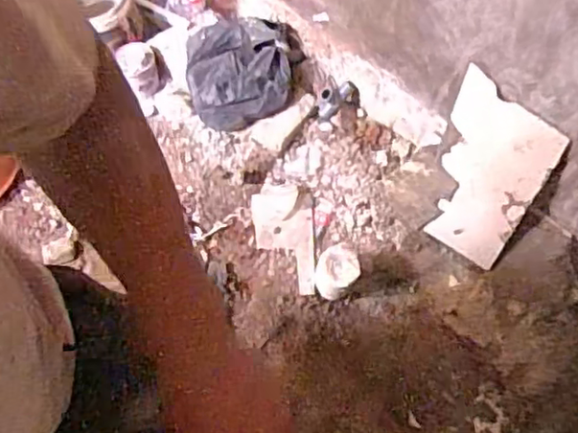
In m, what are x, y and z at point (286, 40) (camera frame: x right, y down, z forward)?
(-0.007, -0.425, 1.531)

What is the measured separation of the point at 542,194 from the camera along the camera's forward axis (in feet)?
4.119

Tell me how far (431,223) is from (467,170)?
19.2 centimetres

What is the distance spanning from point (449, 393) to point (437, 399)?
0.106 ft

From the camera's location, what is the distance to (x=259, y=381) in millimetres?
1452

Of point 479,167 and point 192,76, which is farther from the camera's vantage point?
point 192,76

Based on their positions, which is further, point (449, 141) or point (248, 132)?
point (248, 132)

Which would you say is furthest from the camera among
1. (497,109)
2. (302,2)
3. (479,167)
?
(302,2)

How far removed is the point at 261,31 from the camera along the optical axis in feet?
4.931

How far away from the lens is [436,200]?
138.4 cm

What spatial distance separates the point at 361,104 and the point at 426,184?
0.279 m

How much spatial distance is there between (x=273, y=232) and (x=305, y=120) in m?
0.280

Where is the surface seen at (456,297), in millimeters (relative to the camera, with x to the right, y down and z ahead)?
(393, 190, 1485)

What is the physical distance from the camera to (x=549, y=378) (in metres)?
1.468

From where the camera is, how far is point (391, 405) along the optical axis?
1.539 m

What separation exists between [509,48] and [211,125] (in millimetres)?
719

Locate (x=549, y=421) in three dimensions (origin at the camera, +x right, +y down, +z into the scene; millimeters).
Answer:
(605, 477, 1473)

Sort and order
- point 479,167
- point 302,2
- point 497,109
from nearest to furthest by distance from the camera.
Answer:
1. point 497,109
2. point 479,167
3. point 302,2

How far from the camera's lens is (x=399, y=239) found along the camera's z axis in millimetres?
1471

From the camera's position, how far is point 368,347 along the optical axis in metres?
1.543

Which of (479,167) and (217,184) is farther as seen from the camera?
(217,184)

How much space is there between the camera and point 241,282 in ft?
4.798

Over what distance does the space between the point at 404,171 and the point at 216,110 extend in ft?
1.496
